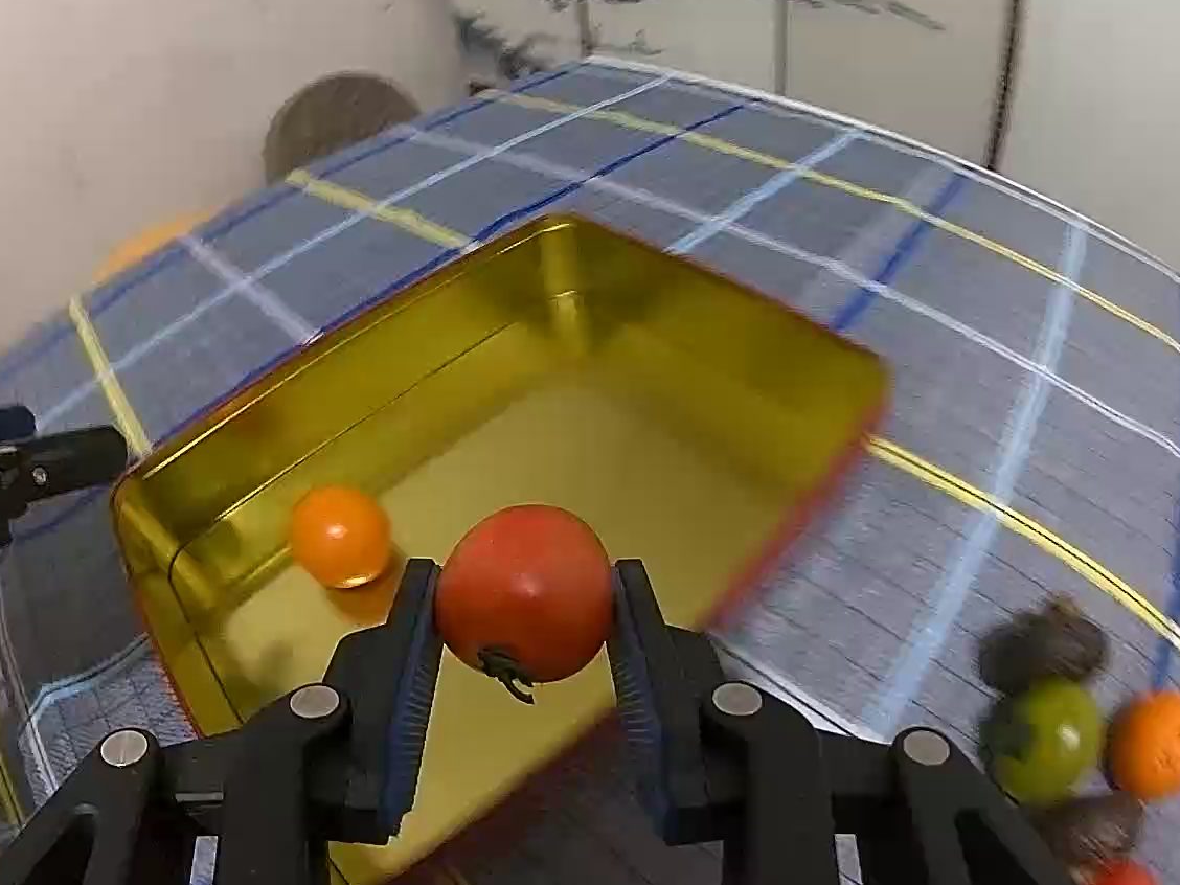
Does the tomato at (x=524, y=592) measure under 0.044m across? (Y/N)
Y.
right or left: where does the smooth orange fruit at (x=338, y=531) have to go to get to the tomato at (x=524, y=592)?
right
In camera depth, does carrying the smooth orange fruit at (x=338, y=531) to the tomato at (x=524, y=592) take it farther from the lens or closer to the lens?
closer
